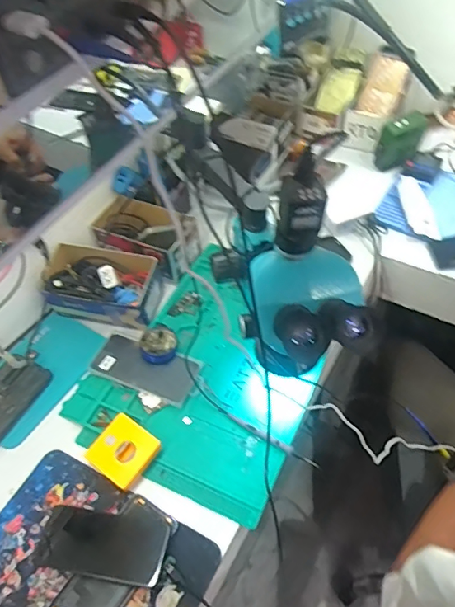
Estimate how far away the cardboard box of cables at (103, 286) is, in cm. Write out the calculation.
Edges: (43, 274), (162, 295)
True size ≈ 21.1 cm
Size in pixels = √((162 - 43)² + (295 - 274)²) = 121 px
Focal length ≈ 480 px
Distance = focal length × true size / size in pixels = 480 × 21.1 / 121 = 83.7 cm
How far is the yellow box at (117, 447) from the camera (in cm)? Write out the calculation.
Edges: (142, 426), (103, 475)
True size ≈ 9.0 cm
Size in pixels = √((142 - 103)² + (475 - 426)²) = 63 px
Distance = focal length × true size / size in pixels = 480 × 9.0 / 63 = 68.6 cm
